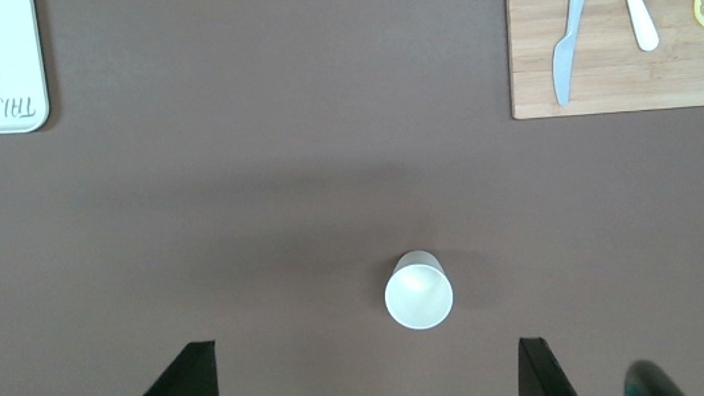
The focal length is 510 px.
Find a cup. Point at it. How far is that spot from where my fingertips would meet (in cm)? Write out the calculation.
Where the fingertips would meet: pixel (367, 347), depth ~ 16.4 cm
Cup: pixel (420, 294), depth ~ 57.9 cm
Forward = object depth - fingertip depth = 57.9 - 16.4 = 41.5 cm
Right of the fingertips ~ 3.2 cm
Down from the fingertips ~ 9.1 cm
Total distance = sqrt(forward**2 + right**2 + down**2) = sqrt(41.5**2 + 3.2**2 + 9.1**2) = 42.6 cm
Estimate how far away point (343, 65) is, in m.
0.622
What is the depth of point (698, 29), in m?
0.597
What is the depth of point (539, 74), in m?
0.610
